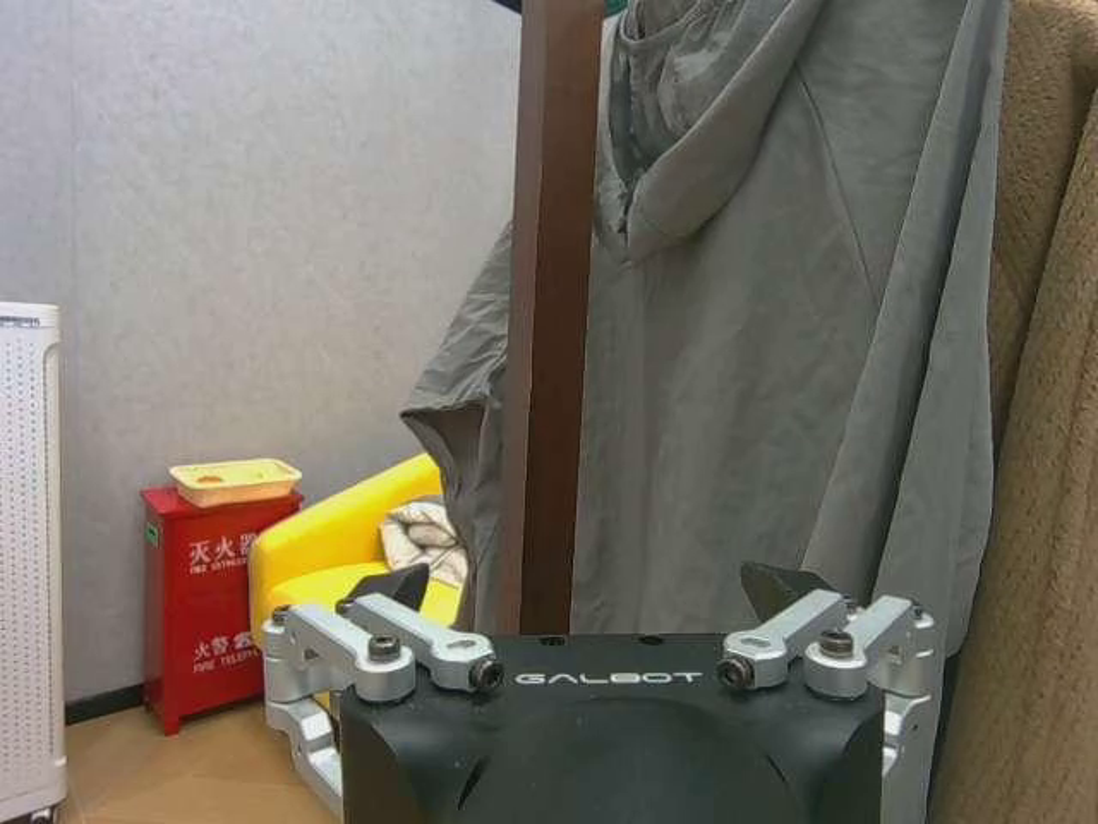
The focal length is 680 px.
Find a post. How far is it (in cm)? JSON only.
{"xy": [561, 30], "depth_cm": 38.4}
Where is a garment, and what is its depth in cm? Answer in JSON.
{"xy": [1019, 756], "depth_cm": 27.2}
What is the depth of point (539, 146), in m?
0.388
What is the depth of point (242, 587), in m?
1.729
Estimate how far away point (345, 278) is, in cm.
205.5
